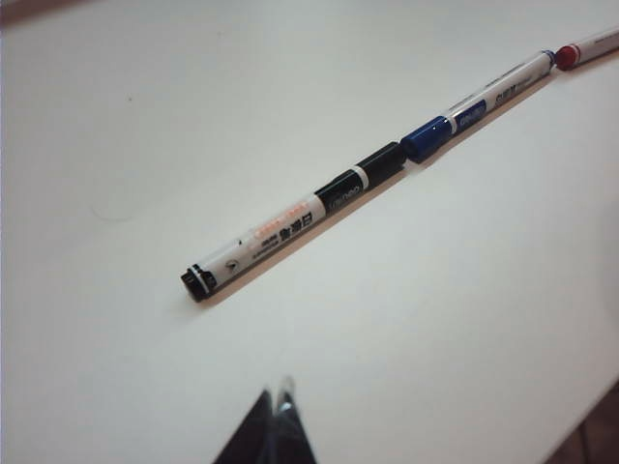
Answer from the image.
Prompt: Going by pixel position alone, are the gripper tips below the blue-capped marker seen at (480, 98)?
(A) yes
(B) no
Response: A

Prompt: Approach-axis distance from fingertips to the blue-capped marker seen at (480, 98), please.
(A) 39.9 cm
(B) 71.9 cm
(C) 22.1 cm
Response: C

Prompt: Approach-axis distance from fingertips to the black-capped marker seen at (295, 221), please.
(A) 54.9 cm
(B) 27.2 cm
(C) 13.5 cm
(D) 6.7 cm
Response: C

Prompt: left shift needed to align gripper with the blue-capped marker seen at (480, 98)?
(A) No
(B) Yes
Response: A

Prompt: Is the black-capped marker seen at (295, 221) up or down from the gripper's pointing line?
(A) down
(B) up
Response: A

